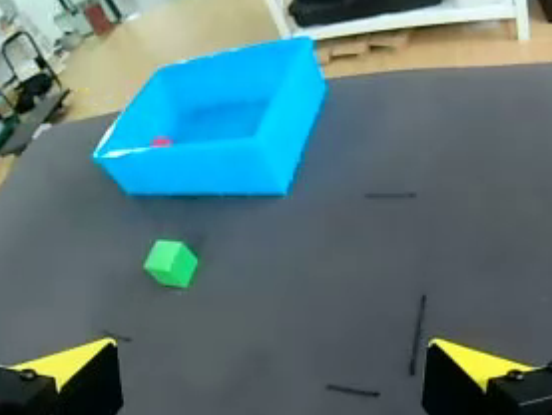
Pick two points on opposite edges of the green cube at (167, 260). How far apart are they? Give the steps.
Actual span ≈ 4.7 cm
Opposite edges: (148, 249), (193, 276)
Span in pixels = √((193 − 148)² + (276 − 249)²) = 52 px
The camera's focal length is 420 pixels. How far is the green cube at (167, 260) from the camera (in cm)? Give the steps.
Depth = focal length × actual span / span in pixels = 420 × 4.7 / 52 = 38.0 cm
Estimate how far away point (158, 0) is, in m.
3.807
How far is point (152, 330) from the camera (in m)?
0.345
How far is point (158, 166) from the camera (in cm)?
41.1
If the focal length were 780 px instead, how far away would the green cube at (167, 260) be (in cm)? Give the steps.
Depth = focal length × actual span / span in pixels = 780 × 4.7 / 52 = 70.5 cm
